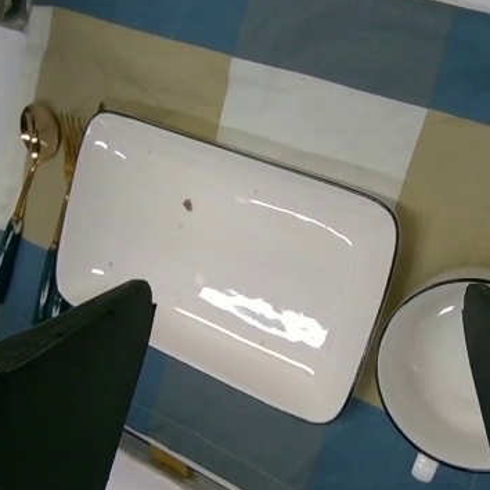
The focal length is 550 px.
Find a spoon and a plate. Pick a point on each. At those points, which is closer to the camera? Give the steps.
Spoon: at (39, 125), depth ≈ 43.6 cm
Plate: at (263, 256), depth ≈ 37.2 cm
Compare the depths: 37.2 < 43.6
Closer: plate
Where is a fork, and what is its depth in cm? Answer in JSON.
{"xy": [47, 294], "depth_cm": 45.2}
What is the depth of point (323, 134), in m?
0.359
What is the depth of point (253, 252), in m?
0.375
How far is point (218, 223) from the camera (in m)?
0.385
